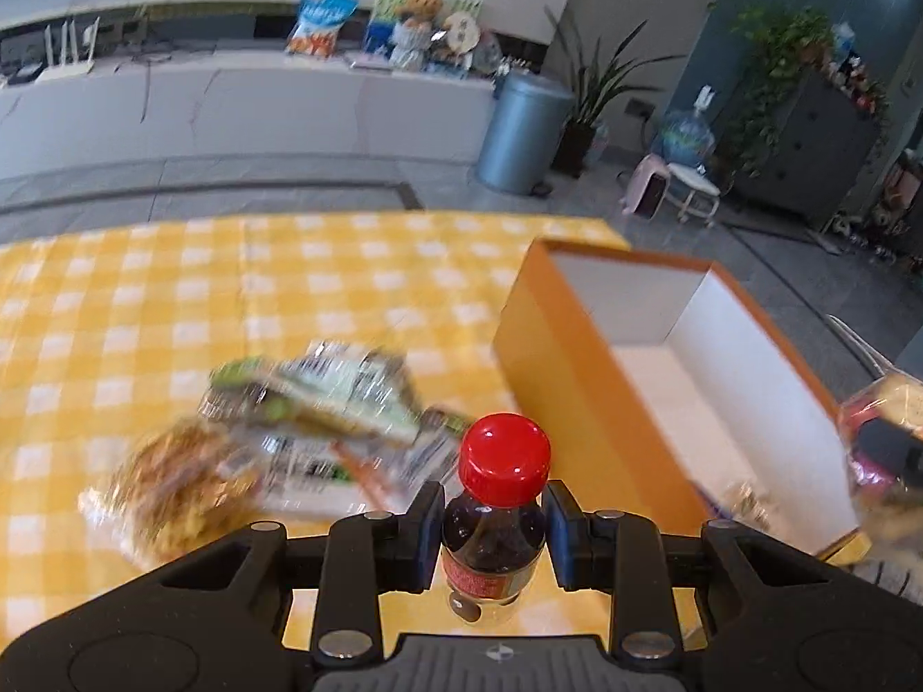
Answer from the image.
1. Would the worktop at (81, 297) be on the right or left hand side of a person looking over the camera's shoulder?
left
2. Viewing this photo on a small screen that starts at the top and scrolls down, which of the worktop at (81, 297) or the small dark-liquid bottle at (495, 518) comes into view last?
the small dark-liquid bottle
3. If the worktop at (81, 297) and the red cap at (505, 459) swapped places, would the worktop at (81, 297) end up farther left in the picture?
no
